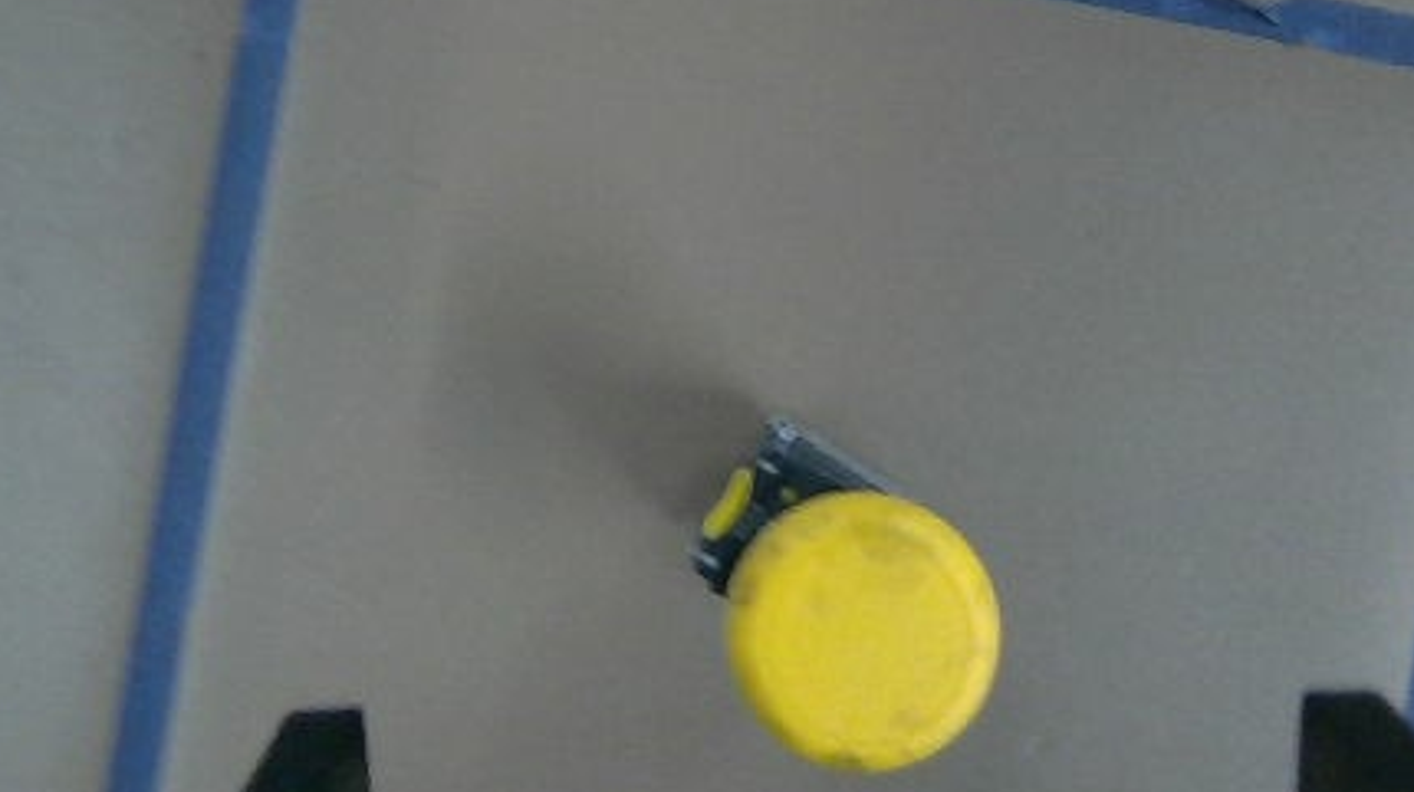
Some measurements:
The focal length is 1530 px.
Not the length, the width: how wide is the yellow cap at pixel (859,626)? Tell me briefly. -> The true width of the yellow cap at pixel (859,626) is 3.8 cm.
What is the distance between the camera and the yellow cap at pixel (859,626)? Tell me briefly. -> The distance from the camera to the yellow cap at pixel (859,626) is 21.6 cm.
